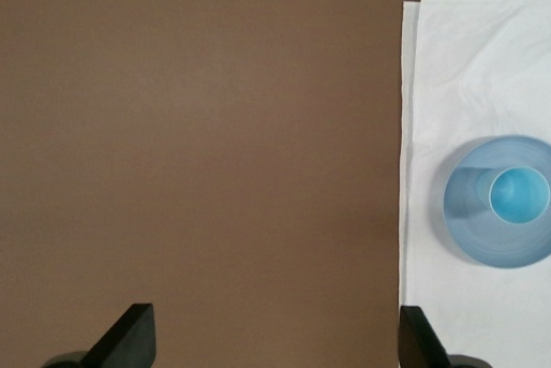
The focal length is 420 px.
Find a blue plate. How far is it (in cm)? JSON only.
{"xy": [471, 226], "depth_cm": 62.0}
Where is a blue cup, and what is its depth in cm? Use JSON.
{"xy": [521, 194], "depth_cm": 58.7}
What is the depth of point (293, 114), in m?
0.621
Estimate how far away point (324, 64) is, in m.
0.611
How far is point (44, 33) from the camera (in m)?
0.625
